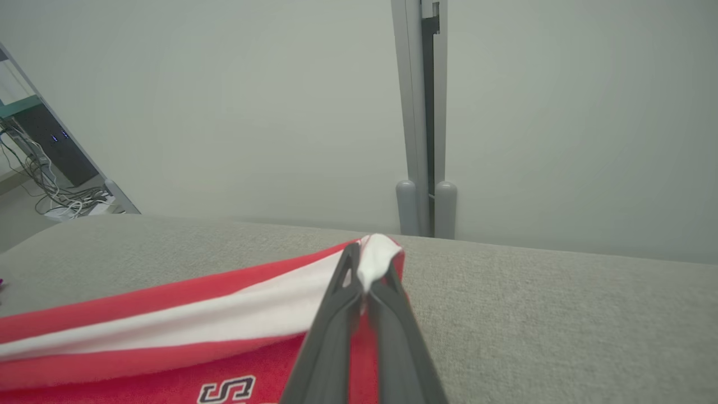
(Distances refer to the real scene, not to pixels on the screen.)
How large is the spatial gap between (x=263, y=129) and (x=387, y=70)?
0.280 m

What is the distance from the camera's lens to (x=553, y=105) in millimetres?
365

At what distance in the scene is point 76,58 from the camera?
0.591 meters

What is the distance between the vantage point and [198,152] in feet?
2.187

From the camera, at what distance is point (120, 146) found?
2.463 ft

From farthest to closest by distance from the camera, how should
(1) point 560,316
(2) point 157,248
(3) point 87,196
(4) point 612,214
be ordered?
(3) point 87,196, (4) point 612,214, (2) point 157,248, (1) point 560,316

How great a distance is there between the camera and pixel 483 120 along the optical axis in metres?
0.410

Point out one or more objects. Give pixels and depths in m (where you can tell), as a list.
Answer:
- garment (168, 326)
- grey metal post (425, 113): 0.448 m

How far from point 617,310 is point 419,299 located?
112 millimetres

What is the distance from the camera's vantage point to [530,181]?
44.4 cm

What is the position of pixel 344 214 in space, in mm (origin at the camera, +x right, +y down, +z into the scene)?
(-33, -25, 639)

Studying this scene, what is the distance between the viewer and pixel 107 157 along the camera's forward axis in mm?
811

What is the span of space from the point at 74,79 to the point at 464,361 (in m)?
0.987

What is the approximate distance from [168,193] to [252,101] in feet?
1.648

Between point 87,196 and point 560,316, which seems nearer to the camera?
point 560,316

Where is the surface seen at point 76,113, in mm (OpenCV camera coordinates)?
(-767, -302, 720)

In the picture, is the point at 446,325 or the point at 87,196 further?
the point at 87,196

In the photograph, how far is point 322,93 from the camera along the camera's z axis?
1.537 feet
